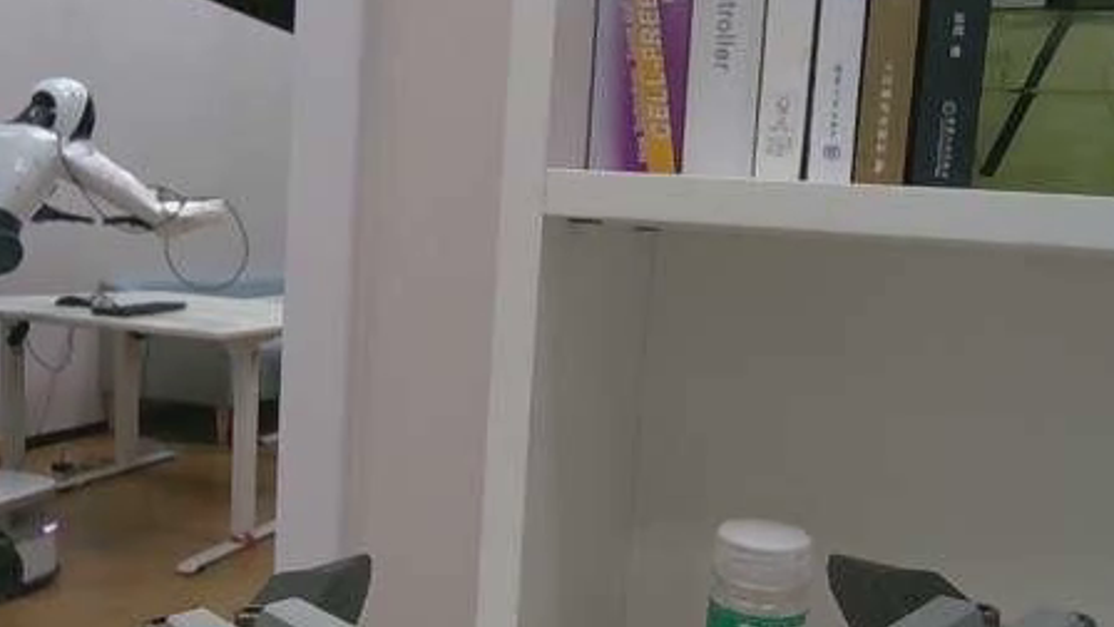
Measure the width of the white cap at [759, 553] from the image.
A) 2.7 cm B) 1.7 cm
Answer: A)
